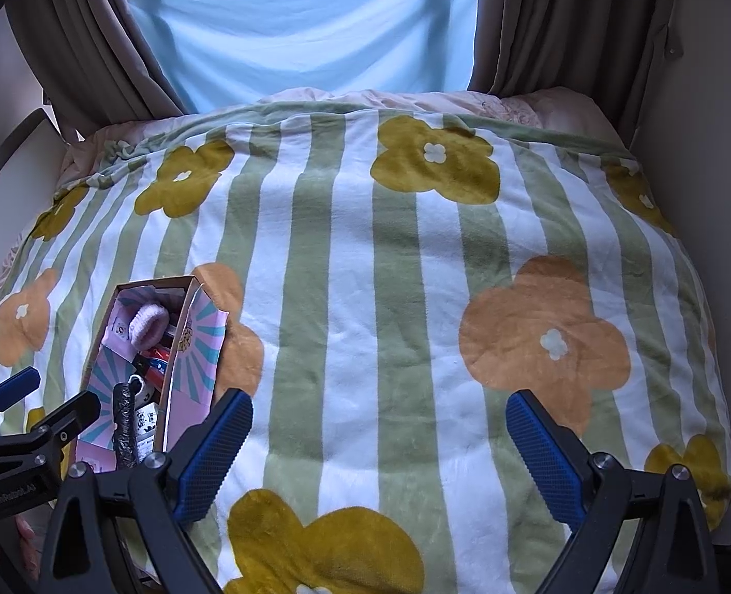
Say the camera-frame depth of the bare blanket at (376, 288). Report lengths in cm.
48.9 centimeters
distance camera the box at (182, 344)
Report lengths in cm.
36.0 centimeters
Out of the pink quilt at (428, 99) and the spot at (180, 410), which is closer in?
The spot at (180, 410)
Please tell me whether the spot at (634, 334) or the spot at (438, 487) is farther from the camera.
The spot at (634, 334)
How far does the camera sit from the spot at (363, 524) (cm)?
29.6 centimeters
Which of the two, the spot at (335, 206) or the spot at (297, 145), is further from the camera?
The spot at (297, 145)
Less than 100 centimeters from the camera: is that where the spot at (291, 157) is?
Yes
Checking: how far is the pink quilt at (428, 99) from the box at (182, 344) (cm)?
77.3 centimeters
